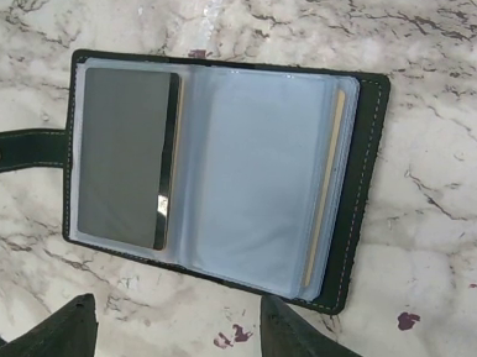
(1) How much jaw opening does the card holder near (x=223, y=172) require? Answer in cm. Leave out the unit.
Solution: 10.0
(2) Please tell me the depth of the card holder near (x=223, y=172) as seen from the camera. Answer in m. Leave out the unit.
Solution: 0.221
